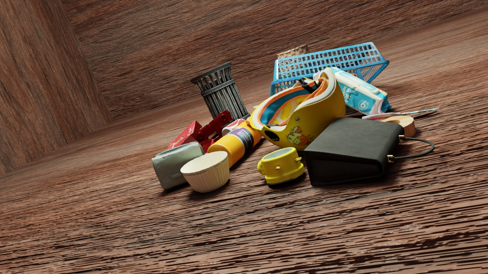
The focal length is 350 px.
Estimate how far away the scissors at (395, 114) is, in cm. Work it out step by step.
Opposite edges: (362, 118), (438, 108)
Real size parallel to the image plane ≈ 18.2 cm
Size in the image = √((438 − 362)² + (118 − 108)²) = 77 px
Depth = focal length × real size / size in the image = 350 × 18.2 / 77 = 82.7 cm
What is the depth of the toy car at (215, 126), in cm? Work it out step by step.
Opposite edges: (196, 141), (230, 114)
Real size parallel to the image plane ≈ 15.0 cm
Size in the image = √((230 − 196)² + (141 − 114)²) = 43 px
Depth = focal length × real size / size in the image = 350 × 15.0 / 43 = 122.1 cm
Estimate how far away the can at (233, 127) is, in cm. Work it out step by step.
Opposite edges: (221, 134), (244, 119)
Real size parallel to the image plane ≈ 9.3 cm
Size in the image = √((244 − 221)² + (134 − 119)²) = 27 px
Depth = focal length × real size / size in the image = 350 × 9.3 / 27 = 120.6 cm
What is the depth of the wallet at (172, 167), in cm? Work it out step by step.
Opposite edges: (154, 171), (204, 153)
Real size parallel to the image plane ≈ 13.5 cm
Size in the image = √((204 − 154)² + (171 − 153)²) = 53 px
Depth = focal length × real size / size in the image = 350 × 13.5 / 53 = 89.2 cm
